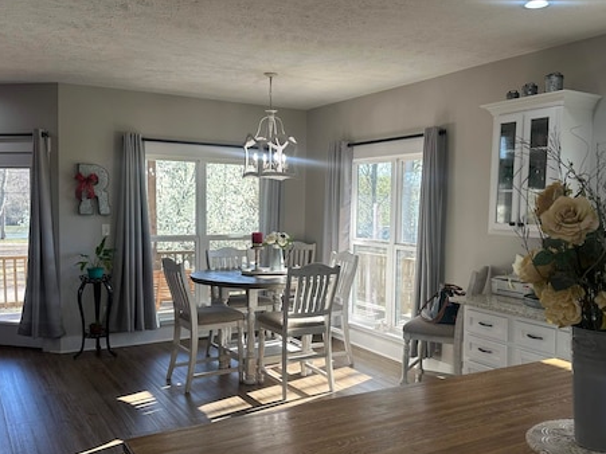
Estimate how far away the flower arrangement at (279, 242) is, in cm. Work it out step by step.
Edges: (266, 236), (290, 244)
Real size ≈ 22.3 cm
Size in the image = sqrt((290 - 266)^2 + (244 - 236)^2) = 25 px
Focal length ≈ 580 px
Depth = focal length * real size / size in the image = 580 * 22.3 / 25 = 517.4 cm
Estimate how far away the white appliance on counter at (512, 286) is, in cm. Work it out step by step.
Edges: (490, 285), (533, 291)
Real size ≈ 32.0 cm
Size in the image = sqrt((533 - 490)^2 + (291 - 285)^2) = 43 px
Depth = focal length * real size / size in the image = 580 * 32.0 / 43 = 431.6 cm
